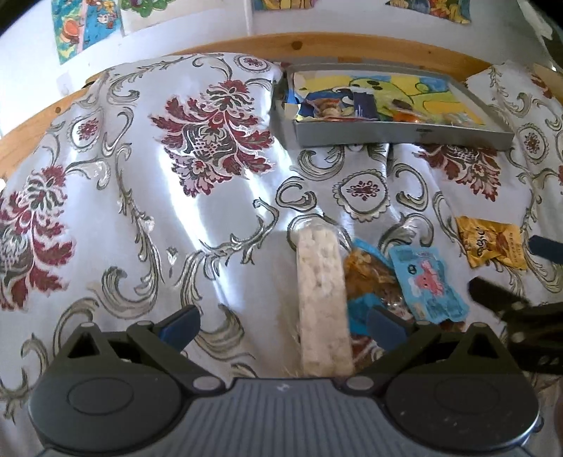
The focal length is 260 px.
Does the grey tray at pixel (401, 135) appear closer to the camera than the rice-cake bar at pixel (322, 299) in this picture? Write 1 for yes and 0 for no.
0

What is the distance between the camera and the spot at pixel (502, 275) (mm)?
210

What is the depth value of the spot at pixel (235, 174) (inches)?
10.8

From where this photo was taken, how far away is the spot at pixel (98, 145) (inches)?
9.9

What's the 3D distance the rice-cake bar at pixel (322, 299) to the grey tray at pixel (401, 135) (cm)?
24.3

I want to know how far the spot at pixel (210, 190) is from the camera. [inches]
10.6

